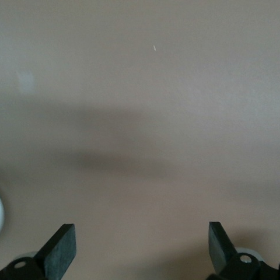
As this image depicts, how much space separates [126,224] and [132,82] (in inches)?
9.92

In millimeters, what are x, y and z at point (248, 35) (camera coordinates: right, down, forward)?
(172, -167, 346)

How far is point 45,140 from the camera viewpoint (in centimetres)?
39.7

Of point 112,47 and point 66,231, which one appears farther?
point 112,47

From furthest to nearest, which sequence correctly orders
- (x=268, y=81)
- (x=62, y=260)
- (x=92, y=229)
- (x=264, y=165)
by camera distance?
(x=92, y=229) > (x=264, y=165) > (x=268, y=81) > (x=62, y=260)

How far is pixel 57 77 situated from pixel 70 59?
0.121 ft

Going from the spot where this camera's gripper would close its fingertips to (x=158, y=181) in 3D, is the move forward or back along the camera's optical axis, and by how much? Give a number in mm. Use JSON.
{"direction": "forward", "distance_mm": 233}

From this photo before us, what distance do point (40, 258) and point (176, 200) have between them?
0.310 m

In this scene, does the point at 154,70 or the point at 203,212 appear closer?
the point at 154,70

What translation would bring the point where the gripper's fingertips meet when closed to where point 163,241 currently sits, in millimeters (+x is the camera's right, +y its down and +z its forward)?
(42, 125, 252)

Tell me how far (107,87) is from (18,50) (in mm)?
152

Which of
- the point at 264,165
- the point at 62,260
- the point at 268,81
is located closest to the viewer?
the point at 62,260

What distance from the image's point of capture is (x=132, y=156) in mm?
392

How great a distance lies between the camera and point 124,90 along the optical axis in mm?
374

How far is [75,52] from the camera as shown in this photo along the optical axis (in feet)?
1.211

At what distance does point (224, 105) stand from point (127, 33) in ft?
0.639

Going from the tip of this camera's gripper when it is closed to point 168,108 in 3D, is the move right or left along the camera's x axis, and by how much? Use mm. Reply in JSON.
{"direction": "right", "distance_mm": 46}

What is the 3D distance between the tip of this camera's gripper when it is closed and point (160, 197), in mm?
243

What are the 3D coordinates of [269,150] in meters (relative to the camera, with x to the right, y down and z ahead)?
(0.225, 0.018, 0.374)

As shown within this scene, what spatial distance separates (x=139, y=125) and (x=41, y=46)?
0.200 metres

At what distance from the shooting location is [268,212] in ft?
1.288

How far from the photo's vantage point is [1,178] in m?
0.415

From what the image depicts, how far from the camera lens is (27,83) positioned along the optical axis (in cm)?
38.3

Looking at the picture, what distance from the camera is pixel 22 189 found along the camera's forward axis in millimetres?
416

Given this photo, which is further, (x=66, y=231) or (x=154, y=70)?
(x=154, y=70)

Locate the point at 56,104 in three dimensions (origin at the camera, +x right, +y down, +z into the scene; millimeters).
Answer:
(-138, -59, 386)

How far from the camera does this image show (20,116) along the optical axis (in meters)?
0.393
